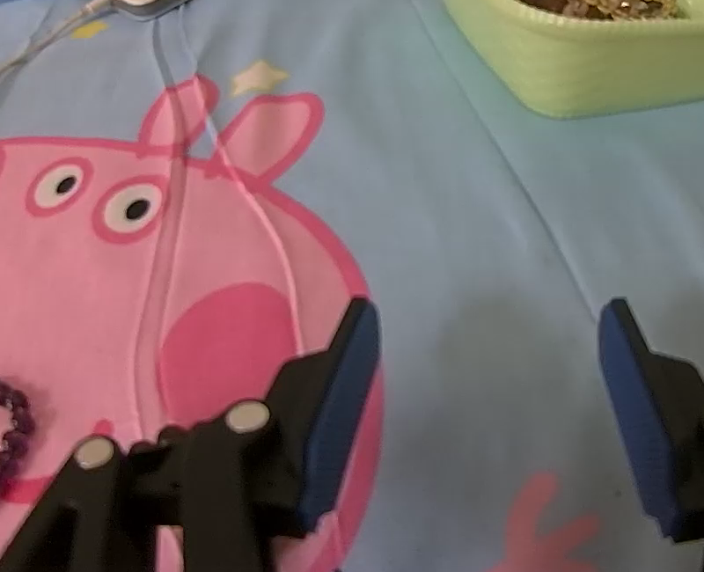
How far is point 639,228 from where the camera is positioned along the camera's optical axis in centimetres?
16.5

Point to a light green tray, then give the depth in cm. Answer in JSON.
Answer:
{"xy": [655, 57], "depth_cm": 17.0}

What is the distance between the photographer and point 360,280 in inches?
6.47

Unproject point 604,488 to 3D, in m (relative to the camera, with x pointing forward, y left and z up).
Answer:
(0.119, -0.059, -0.053)

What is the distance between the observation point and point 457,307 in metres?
0.16

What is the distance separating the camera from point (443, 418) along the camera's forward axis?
13.6 cm

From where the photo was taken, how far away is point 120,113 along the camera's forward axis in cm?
23.0

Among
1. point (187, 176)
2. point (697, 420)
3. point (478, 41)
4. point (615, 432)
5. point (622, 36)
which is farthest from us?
point (478, 41)

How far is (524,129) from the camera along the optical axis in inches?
7.89

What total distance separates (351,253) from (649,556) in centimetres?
12.2

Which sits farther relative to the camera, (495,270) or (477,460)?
(495,270)

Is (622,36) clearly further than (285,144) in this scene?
No

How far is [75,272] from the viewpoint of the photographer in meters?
0.17

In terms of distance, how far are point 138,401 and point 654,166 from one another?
19.7cm

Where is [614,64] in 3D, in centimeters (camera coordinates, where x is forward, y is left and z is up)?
(17.2, -9.6, 8.1)

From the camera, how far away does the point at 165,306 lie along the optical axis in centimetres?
16.4

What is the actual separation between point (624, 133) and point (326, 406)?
17.6 centimetres

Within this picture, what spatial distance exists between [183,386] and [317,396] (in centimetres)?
7.0
